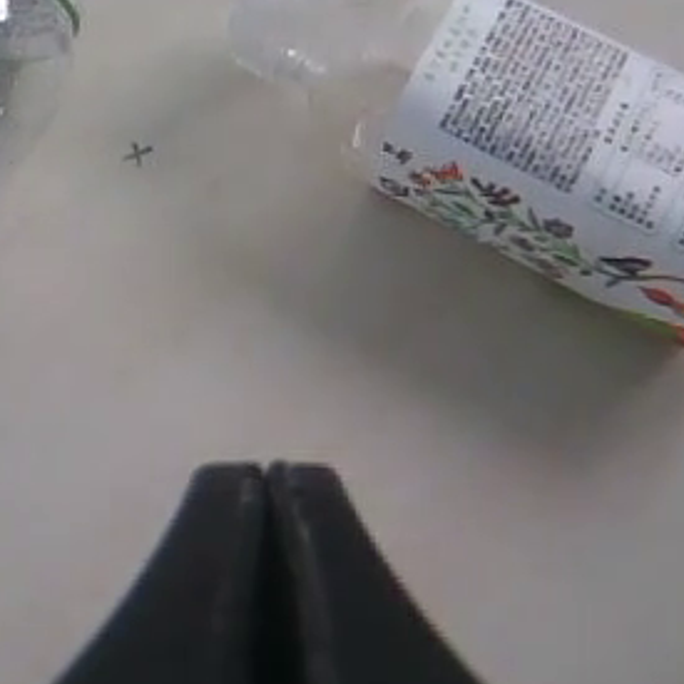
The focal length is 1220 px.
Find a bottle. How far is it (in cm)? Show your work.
Position in the image: (647, 190)
Edges: (488, 241), (589, 31)
Apparent span = sqrt((589 - 488)**2 + (241 - 31)**2) = 233 px
True span ~ 6.6 cm
Distance from the camera = focal length * true span / apparent span = 1220 * 6.6 / 233 = 34.6 cm
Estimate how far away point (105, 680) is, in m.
0.078
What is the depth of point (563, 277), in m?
0.364
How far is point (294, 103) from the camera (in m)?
0.399
